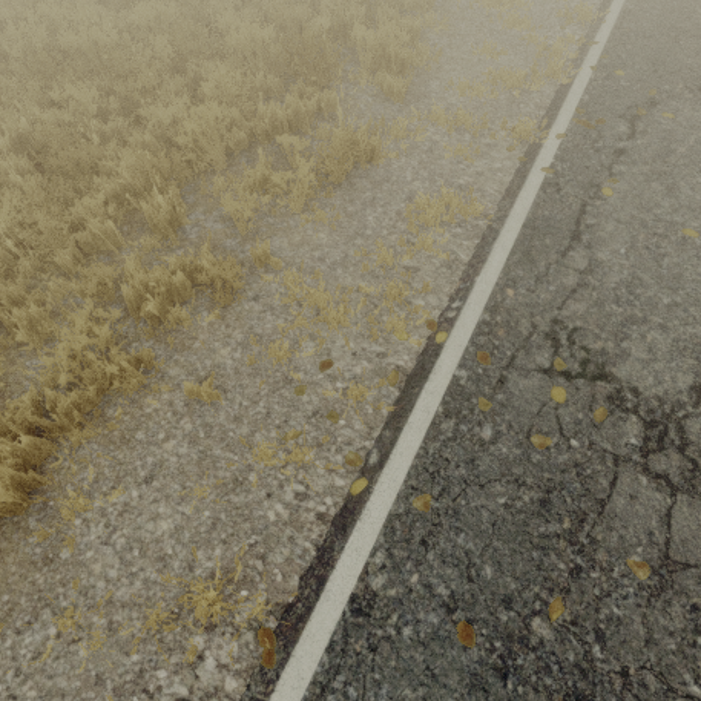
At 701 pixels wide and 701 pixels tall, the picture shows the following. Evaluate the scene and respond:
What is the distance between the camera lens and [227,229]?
533 centimetres

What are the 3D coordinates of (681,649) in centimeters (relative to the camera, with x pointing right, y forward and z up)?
(198, 297, -181)

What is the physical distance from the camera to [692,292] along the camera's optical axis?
15.9 feet

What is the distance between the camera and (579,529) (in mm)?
3394

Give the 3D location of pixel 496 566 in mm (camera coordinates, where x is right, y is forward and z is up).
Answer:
(954, 3213, -1439)

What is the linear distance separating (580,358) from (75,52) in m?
8.03

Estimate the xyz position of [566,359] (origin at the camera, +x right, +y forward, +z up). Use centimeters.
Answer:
(180, 430, -10)

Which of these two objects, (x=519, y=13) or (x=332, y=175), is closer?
(x=332, y=175)

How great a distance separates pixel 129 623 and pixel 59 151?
16.7ft

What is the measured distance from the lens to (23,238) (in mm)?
5251

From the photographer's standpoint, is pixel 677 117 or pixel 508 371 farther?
pixel 677 117

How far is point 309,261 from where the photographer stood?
511 cm

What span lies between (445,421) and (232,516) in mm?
1795

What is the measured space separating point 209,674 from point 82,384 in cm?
233

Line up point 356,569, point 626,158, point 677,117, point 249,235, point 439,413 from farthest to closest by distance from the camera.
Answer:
point 677,117, point 626,158, point 249,235, point 439,413, point 356,569

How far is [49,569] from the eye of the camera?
123 inches

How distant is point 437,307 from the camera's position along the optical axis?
4.79m

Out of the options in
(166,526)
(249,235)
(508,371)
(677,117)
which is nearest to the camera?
(166,526)

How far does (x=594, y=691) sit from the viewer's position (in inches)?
110

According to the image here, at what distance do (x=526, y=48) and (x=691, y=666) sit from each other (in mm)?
8335

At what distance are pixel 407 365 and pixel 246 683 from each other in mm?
2691

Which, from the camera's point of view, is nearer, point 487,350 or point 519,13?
point 487,350

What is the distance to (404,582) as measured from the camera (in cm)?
313
